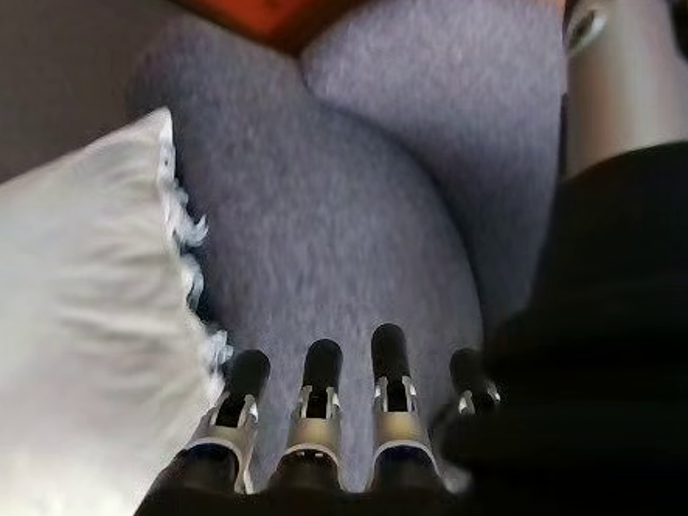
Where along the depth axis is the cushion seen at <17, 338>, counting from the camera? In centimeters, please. 39.7
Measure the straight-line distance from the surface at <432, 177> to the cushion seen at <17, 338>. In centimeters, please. 71.0
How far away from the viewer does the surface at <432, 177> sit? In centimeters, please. 91.4
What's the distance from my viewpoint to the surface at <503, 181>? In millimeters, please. 884
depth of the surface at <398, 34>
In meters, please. 0.632
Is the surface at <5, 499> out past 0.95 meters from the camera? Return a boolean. false
